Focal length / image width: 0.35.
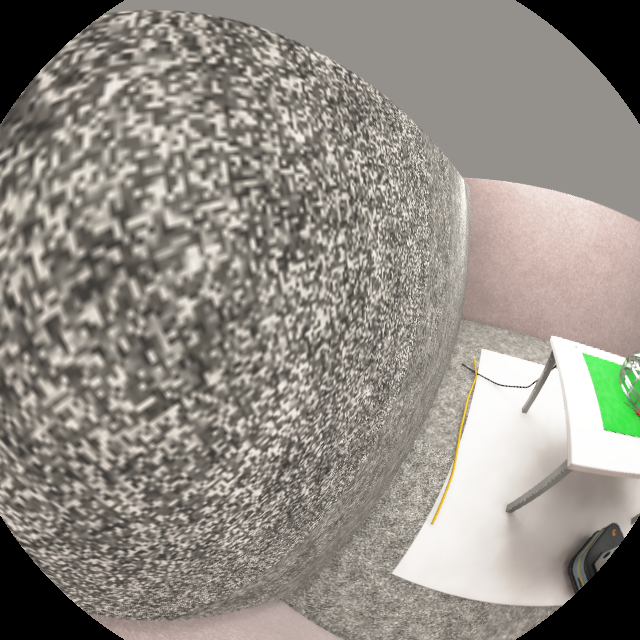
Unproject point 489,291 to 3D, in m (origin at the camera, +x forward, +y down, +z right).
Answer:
(2.405, -0.379, 2.257)

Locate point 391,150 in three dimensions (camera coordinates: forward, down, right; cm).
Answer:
(24.5, -23.9, 10.1)

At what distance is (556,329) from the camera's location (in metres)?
1.845

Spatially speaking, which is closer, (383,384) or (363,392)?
(363,392)

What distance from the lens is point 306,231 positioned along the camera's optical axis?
0.164 m

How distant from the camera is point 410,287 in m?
0.394

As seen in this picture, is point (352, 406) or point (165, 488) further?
point (352, 406)

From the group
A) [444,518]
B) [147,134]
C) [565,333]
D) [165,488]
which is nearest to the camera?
[147,134]

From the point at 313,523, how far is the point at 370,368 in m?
0.358

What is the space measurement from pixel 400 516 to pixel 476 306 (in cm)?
273.9

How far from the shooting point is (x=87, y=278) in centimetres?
6.1

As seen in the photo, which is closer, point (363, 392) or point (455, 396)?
point (363, 392)

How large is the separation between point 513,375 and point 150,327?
2748mm

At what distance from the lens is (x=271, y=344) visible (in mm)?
162

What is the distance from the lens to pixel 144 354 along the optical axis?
9.1 centimetres

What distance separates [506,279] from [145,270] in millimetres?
3279

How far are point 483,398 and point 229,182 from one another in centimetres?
231.9

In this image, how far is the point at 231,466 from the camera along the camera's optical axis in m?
0.150

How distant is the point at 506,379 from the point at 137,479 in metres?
2.657

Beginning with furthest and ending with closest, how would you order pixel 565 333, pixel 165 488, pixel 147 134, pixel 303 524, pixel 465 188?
1. pixel 565 333
2. pixel 465 188
3. pixel 303 524
4. pixel 165 488
5. pixel 147 134

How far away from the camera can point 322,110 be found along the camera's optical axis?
0.455ft

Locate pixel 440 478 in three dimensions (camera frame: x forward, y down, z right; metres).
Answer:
(1.144, 1.104, 0.839)

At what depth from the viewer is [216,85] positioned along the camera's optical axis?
0.236 feet
